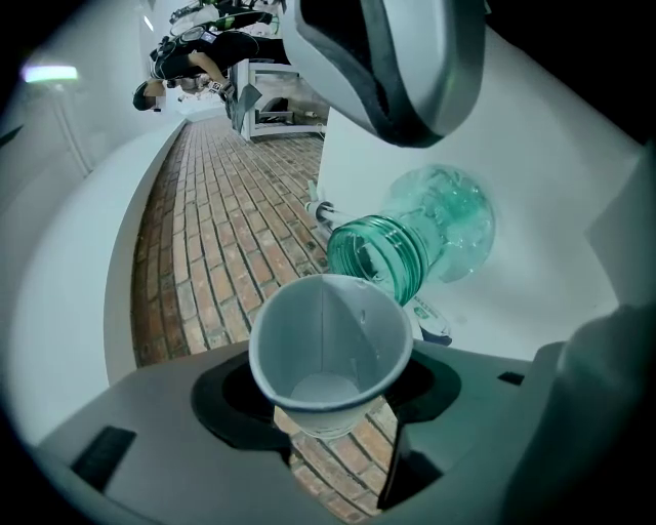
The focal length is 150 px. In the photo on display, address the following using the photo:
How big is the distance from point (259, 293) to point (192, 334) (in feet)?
0.679

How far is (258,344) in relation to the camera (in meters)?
0.072

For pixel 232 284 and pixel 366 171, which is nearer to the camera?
pixel 366 171

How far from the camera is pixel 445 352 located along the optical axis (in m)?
0.062

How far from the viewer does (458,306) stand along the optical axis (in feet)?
0.792

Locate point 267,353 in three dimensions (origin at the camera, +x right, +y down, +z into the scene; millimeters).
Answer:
(-32, 53, 78)

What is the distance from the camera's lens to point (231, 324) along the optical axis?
0.327 meters

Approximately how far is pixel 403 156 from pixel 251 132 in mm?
1229

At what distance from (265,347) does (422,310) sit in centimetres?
30.5

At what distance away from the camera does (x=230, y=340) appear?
0.306m

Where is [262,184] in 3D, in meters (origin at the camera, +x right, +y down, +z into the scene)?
(-0.287, -0.362, 0.656)

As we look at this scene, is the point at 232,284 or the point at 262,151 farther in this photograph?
the point at 262,151

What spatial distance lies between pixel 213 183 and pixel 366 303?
904 mm

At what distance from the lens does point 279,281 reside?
0.408 meters

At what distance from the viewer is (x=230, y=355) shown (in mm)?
67

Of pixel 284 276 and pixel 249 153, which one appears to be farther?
pixel 249 153

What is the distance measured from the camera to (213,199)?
22.37 inches

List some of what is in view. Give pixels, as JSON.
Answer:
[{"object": "clear green plastic container", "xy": [424, 237]}, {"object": "white paper cup", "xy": [329, 353]}]
